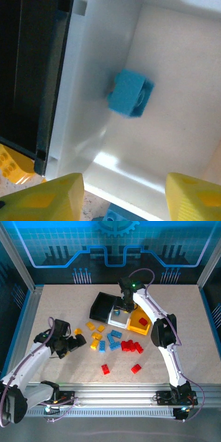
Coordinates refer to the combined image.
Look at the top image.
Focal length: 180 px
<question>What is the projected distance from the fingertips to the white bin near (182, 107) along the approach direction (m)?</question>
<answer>Measured along the approach axis, the fingertips are short of the white bin near (182, 107) by 0.073m.</answer>
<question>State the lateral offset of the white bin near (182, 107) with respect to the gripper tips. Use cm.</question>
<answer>To be in line with the white bin near (182, 107), the fingertips should slide 5.0cm to the right.</answer>
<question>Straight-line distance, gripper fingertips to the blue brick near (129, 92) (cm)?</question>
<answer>The distance from the fingertips to the blue brick near (129, 92) is 6.5cm.</answer>
